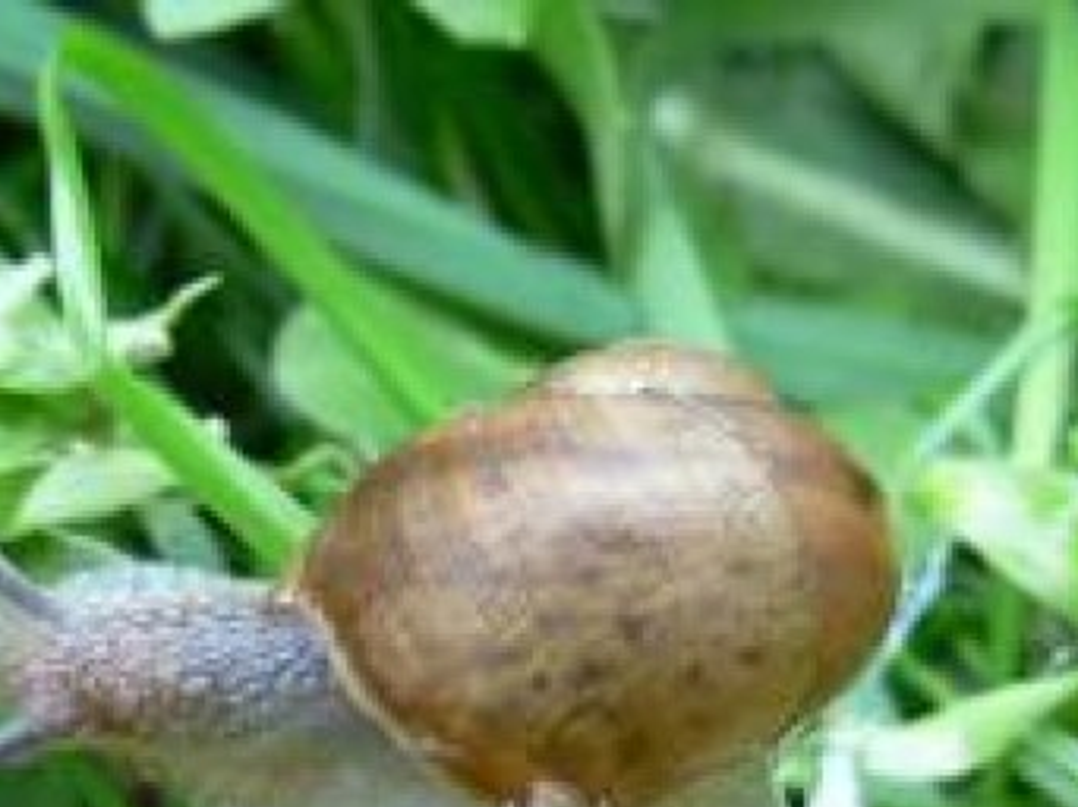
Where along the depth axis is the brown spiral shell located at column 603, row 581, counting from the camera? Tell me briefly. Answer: About 178 mm.
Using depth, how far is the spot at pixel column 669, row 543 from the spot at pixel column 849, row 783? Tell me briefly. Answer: 27 mm or so.
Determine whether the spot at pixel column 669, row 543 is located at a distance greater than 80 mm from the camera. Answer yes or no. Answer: yes
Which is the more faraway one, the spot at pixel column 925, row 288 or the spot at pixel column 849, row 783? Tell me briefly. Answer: The spot at pixel column 925, row 288, I'd say.
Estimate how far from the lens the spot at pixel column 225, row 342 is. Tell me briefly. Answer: Close to 228 mm.
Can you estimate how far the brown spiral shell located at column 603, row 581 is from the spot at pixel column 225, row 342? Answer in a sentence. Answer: That's roughly 53 mm.
